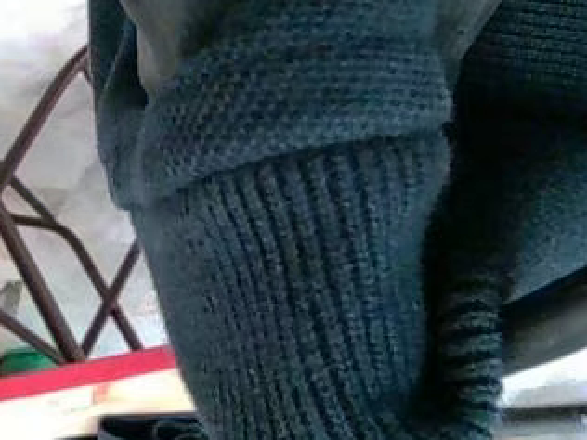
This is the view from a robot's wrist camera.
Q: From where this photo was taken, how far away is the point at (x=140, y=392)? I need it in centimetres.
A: 53.5 centimetres
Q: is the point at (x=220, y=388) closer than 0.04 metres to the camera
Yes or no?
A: no
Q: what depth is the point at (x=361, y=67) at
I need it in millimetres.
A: 55 millimetres
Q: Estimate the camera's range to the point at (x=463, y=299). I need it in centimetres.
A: 7.2 centimetres
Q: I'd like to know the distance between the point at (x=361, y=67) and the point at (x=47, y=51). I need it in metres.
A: 1.132 metres
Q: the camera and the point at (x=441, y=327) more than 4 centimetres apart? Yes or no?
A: yes
